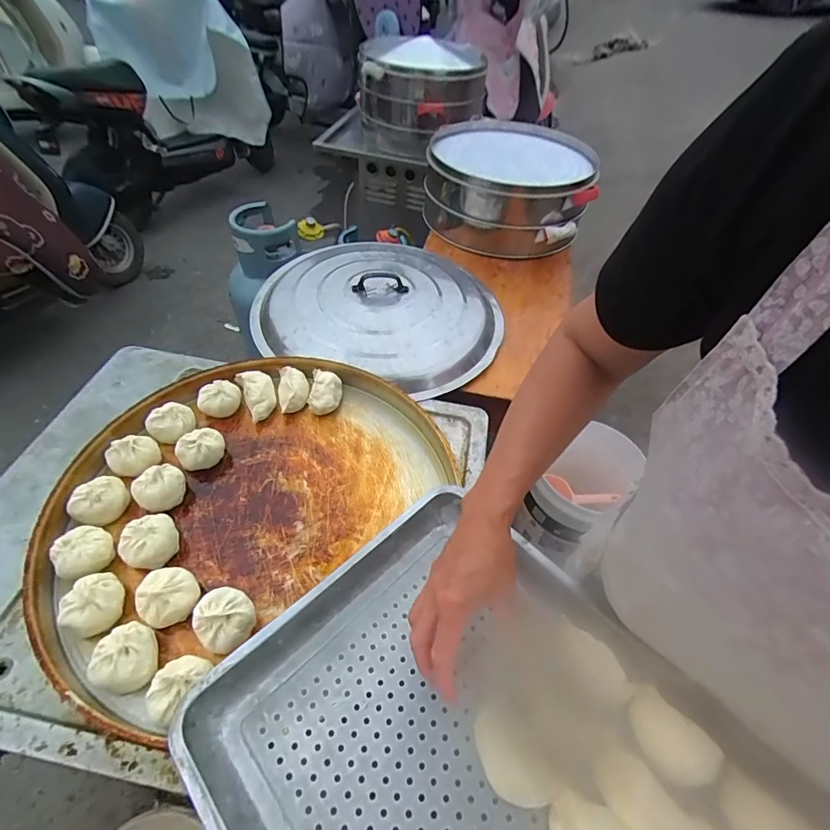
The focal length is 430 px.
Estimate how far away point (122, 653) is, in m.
0.455
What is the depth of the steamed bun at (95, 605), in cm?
51.0
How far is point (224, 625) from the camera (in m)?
0.486
